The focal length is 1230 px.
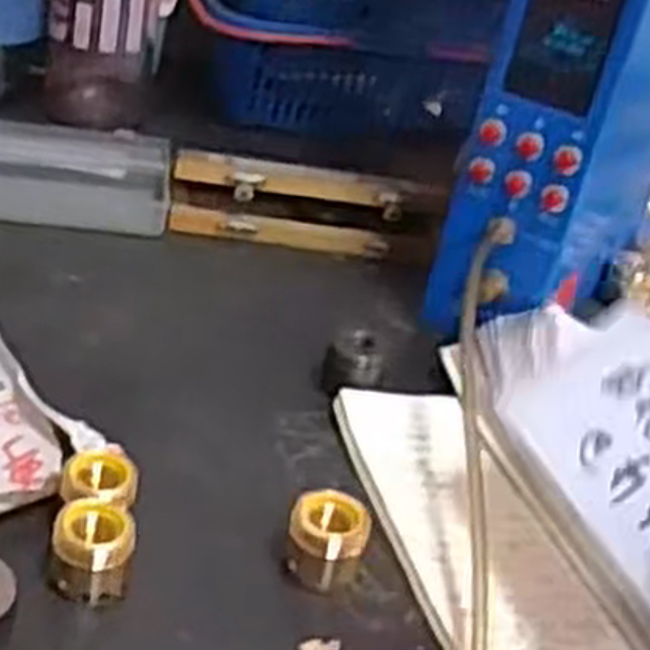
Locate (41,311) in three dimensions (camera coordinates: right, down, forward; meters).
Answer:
(-0.151, -0.007, 0.641)

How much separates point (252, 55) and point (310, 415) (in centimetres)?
35.0

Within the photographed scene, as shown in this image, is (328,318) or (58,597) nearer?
(58,597)

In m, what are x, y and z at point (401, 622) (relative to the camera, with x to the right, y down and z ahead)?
(0.030, 0.119, 0.497)

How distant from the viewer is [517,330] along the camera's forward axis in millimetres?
652

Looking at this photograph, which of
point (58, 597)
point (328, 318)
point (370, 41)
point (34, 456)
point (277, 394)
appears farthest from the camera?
point (370, 41)

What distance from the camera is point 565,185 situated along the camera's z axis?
631mm

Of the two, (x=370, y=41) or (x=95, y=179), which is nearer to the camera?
(x=95, y=179)

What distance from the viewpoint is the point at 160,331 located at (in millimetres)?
649

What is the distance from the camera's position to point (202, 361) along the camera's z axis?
0.631 meters

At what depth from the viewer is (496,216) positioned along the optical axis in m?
0.643

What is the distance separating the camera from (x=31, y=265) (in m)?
0.683

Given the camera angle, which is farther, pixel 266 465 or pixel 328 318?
pixel 328 318

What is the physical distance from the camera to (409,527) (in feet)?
1.778

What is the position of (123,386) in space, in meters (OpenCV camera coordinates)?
(-0.099, 0.030, 0.594)

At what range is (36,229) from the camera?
28.61 inches

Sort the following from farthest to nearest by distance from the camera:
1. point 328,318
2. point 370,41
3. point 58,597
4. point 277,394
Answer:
point 370,41
point 328,318
point 277,394
point 58,597

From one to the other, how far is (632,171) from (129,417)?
371 mm

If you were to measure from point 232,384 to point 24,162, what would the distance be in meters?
0.242

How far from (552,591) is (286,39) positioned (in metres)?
0.470

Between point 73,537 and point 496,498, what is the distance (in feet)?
0.647

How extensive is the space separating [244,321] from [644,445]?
10.29 inches

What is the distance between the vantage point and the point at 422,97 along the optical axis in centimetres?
88.8
